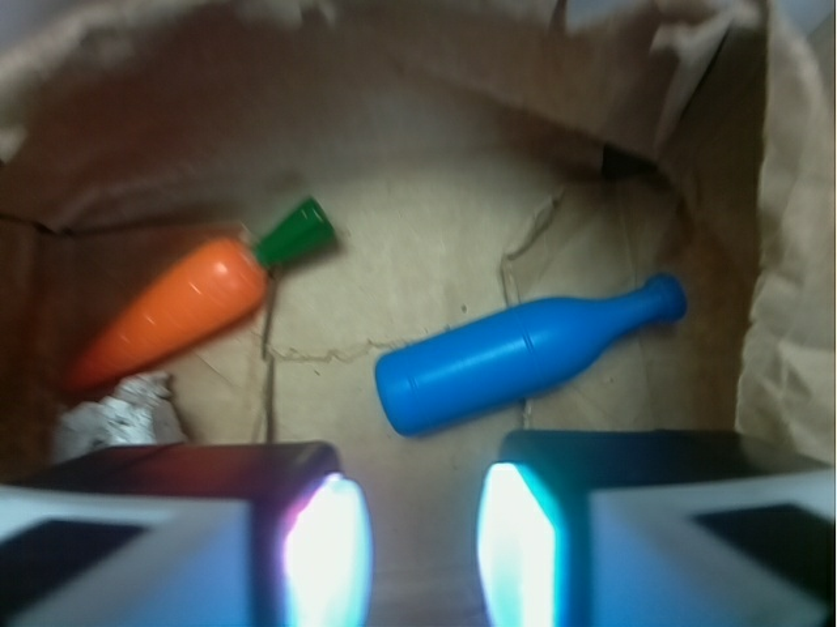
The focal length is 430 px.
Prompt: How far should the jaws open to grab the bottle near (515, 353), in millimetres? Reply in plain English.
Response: 32mm or so.

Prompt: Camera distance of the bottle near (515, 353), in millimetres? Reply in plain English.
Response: 148mm or so.

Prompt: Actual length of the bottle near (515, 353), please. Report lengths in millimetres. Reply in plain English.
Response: 118mm.

